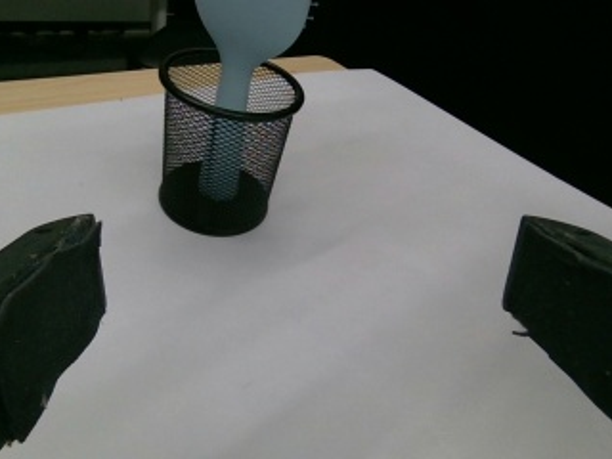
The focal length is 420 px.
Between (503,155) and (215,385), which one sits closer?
(215,385)

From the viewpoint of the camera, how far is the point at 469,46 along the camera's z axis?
0.74 meters

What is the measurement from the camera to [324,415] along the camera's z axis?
217 millimetres

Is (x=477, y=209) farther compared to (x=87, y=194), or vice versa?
(x=477, y=209)

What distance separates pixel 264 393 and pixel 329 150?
267 millimetres

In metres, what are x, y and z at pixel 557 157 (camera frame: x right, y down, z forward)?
(0.410, -0.117, 0.706)

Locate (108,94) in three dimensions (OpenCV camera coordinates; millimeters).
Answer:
(-210, -143, 424)

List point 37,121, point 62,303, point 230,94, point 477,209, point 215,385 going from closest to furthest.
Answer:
point 62,303
point 215,385
point 230,94
point 37,121
point 477,209

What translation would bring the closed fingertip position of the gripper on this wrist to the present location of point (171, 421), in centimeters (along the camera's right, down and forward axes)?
(-6.6, 8.9, 8.1)

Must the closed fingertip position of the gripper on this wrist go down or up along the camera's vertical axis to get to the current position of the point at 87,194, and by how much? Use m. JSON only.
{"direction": "up", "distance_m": 0.027}

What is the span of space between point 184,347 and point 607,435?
0.26 meters

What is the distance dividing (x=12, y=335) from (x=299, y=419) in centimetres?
17.7

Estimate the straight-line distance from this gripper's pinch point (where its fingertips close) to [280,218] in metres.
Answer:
0.21

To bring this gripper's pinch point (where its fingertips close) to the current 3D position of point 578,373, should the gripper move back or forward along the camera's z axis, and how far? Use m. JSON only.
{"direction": "back", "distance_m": 0.032}

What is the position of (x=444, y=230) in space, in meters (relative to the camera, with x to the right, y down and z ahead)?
(0.120, 0.001, 0.372)

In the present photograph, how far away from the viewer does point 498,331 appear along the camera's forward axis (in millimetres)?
298

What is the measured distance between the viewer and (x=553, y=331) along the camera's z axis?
0.08 m

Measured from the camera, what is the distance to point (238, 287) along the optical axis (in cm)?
26.3

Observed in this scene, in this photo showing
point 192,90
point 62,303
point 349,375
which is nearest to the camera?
point 62,303

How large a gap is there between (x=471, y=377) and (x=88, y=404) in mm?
217

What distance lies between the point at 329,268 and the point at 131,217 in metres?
0.14

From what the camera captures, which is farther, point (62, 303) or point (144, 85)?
point (144, 85)

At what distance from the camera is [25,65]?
1.59m

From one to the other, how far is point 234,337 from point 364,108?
375mm

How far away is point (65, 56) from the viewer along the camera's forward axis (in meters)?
1.73

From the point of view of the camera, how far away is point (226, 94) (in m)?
0.26

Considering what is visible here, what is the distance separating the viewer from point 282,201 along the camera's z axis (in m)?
0.34
